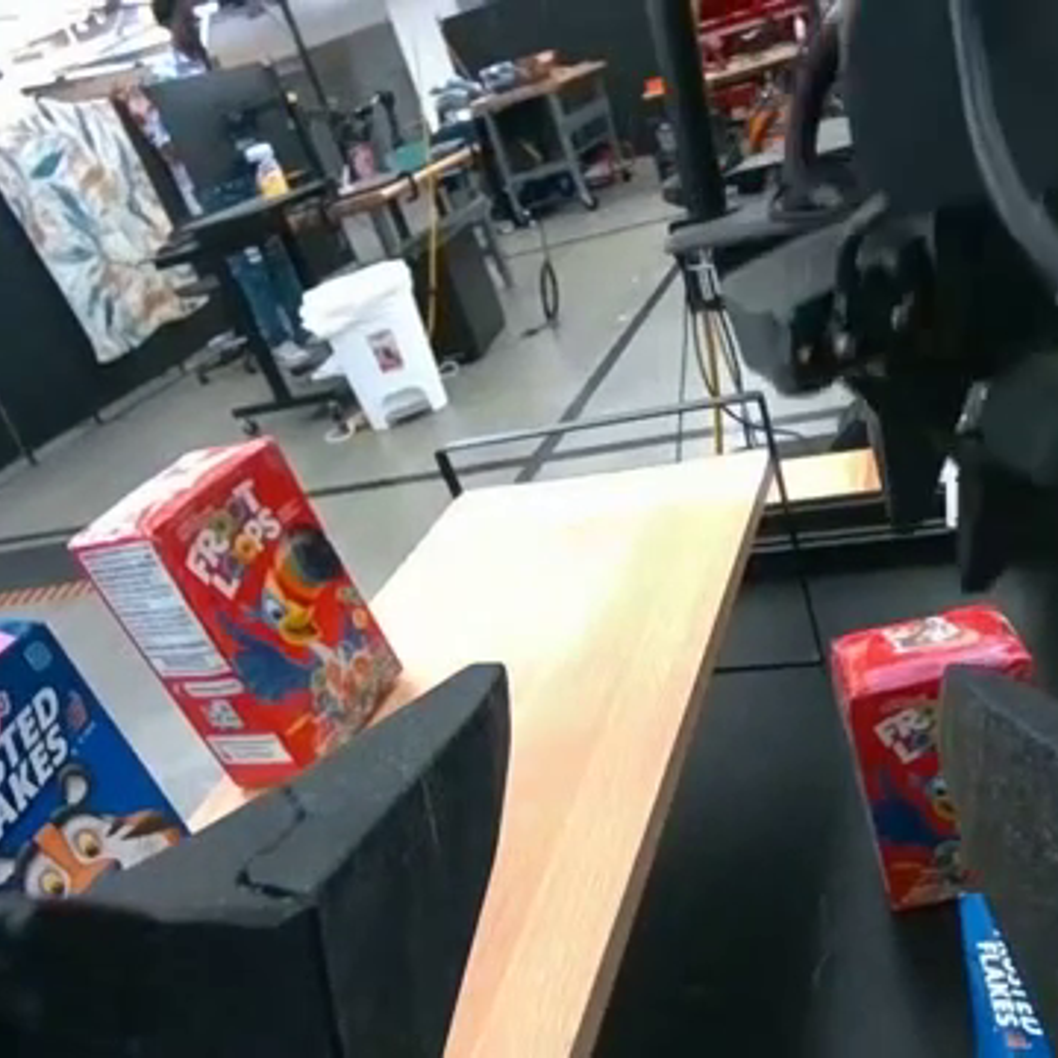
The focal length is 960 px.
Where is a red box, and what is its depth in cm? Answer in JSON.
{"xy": [210, 559], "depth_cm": 33.4}
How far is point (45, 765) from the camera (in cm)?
26.6
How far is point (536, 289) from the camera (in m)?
4.880
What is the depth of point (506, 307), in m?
4.784
